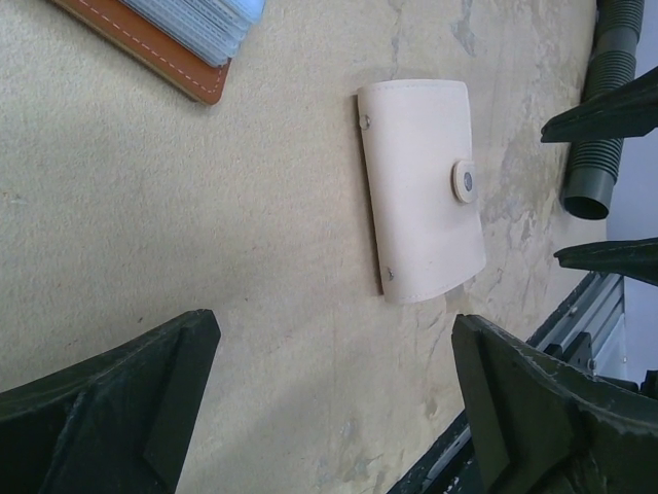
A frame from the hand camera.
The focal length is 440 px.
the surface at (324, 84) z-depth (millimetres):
200
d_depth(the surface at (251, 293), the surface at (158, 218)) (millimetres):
26
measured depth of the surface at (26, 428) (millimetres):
66
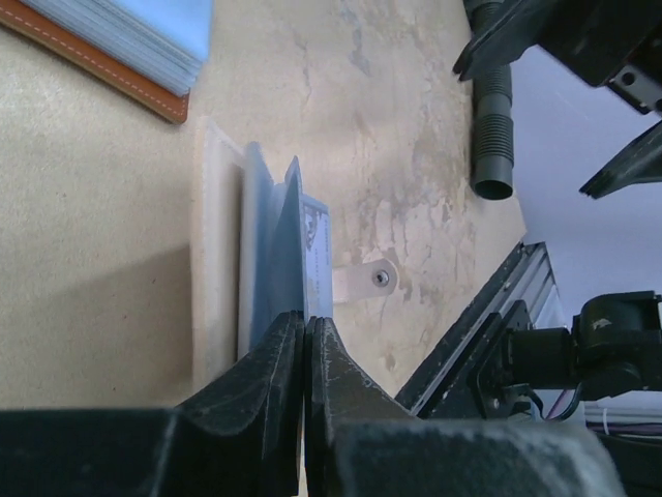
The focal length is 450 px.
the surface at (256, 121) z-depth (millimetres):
259
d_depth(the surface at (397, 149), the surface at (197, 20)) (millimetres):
184
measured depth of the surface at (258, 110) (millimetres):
263
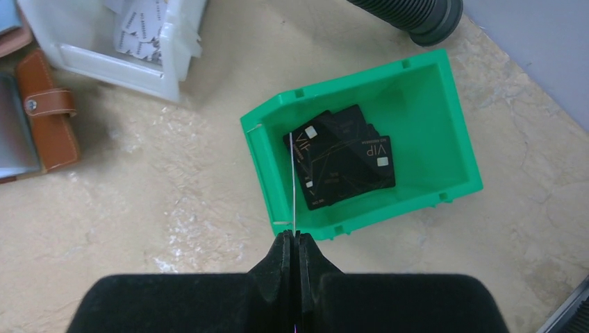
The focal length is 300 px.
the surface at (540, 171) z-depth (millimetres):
330
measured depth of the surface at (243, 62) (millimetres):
313
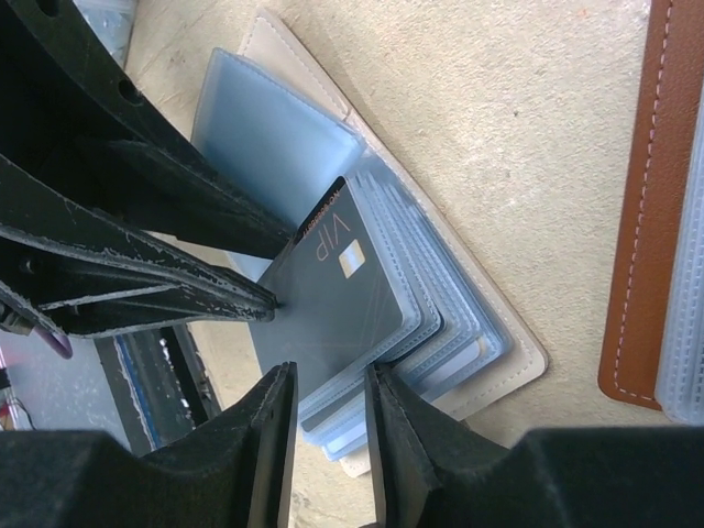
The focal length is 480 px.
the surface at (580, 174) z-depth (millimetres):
121
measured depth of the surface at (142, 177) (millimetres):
167
